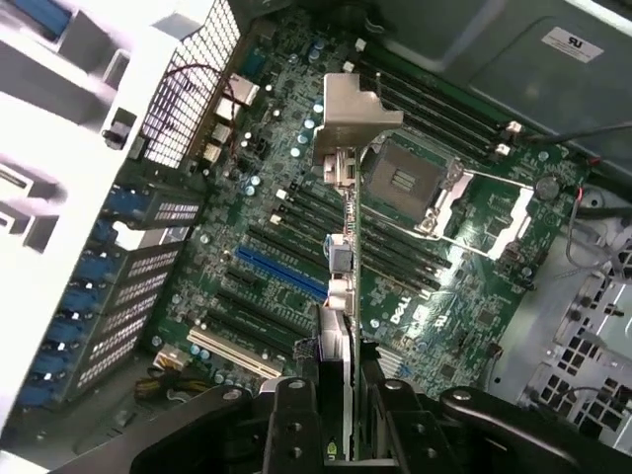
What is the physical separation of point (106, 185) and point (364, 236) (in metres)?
0.204

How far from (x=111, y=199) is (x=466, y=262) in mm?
271

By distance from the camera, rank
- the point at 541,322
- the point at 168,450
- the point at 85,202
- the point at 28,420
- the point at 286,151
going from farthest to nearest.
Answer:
the point at 541,322 > the point at 286,151 > the point at 28,420 > the point at 85,202 > the point at 168,450

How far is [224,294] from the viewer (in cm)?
33.1

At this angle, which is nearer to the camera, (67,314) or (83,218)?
(83,218)

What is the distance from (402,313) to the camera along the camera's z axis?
33.3cm

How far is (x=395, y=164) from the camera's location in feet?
1.061

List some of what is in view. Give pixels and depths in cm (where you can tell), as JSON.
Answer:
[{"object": "motherboard", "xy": [259, 202], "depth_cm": 32.7}, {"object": "gpu", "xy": [350, 111]}]

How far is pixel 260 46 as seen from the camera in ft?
1.029

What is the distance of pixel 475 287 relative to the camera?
33.2 centimetres

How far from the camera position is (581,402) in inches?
11.98

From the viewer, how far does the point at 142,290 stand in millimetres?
280

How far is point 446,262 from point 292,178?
0.486 ft

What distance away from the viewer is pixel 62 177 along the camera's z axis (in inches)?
13.33

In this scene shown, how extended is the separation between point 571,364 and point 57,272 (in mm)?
383

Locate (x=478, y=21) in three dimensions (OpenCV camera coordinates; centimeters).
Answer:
(10.1, -13.6, 23.7)

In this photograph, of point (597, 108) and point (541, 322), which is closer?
point (597, 108)

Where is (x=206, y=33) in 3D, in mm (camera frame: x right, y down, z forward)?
(-64, -124, 228)
